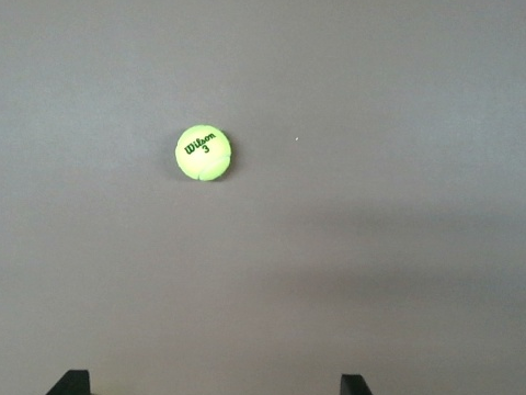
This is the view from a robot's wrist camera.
**Hey, how wide's the ball seen at (203, 149)? Use inches.**
2.6 inches.

**Give the depth of the ball seen at (203, 149) relative to the camera. Use inches.**
20.0 inches.

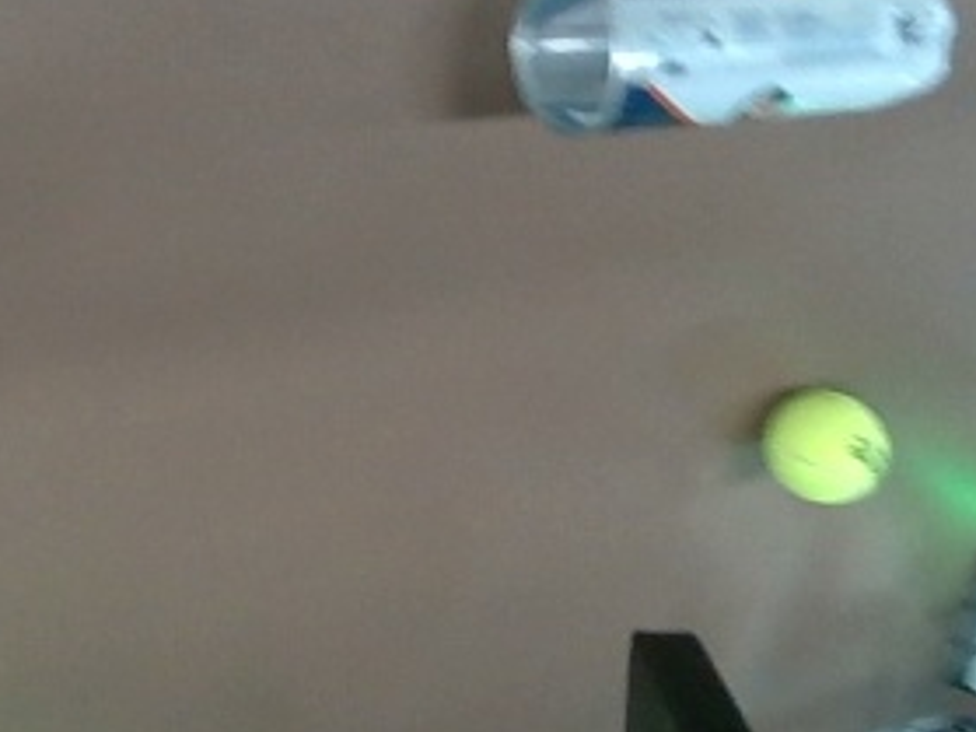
**Give the depth of the can seen at (666, 40) relative to the camera. Use inches.**
22.8 inches.

